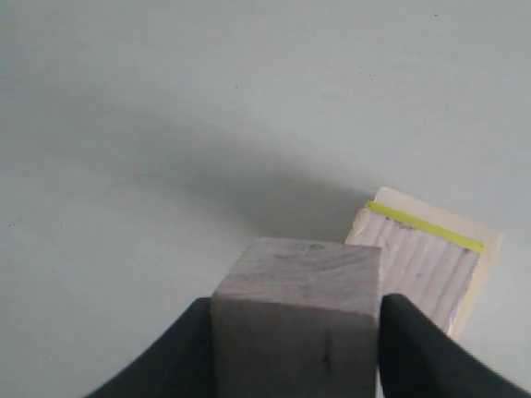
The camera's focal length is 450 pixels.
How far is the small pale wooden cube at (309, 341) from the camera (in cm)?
10.0
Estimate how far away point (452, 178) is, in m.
0.36
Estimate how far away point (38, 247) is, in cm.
45.8
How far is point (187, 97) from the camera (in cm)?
43.5
